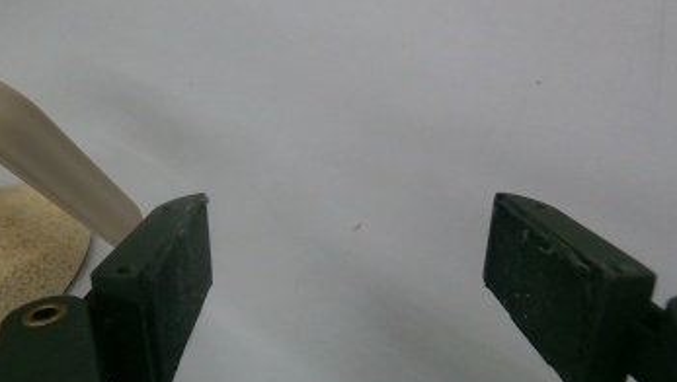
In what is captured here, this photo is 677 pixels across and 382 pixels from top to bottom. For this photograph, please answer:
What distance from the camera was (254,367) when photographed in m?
0.136

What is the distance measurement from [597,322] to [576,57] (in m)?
0.171

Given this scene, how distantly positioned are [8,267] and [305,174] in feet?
0.385

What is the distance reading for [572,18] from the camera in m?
0.219

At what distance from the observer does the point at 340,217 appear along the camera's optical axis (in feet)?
0.543

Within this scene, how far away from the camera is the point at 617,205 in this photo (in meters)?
0.159

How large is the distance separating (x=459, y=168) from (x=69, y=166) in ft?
0.448

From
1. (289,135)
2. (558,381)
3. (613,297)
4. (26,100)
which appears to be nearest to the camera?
(613,297)

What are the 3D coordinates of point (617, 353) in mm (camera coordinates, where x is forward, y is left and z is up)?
(71, -46, -27)

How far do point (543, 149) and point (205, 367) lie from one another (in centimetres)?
15.2

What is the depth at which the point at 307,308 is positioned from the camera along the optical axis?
0.146 metres

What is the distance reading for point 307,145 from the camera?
188mm

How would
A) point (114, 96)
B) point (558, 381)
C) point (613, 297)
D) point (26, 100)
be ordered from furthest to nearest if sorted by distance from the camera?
point (114, 96), point (558, 381), point (26, 100), point (613, 297)

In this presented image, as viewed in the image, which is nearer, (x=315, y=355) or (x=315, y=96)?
(x=315, y=355)

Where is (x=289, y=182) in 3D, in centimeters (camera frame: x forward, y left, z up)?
(17.7, 2.1, 0.4)

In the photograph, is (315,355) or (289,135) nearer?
(315,355)

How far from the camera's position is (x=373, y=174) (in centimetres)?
17.6

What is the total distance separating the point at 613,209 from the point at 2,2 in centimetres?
38.4

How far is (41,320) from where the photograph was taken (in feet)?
0.202

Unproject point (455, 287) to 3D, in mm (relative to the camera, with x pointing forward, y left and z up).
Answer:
(145, -40, -33)

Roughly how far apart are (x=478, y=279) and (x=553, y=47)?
12.8 cm

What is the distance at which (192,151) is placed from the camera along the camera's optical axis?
192 mm

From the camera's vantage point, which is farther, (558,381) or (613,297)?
(558,381)
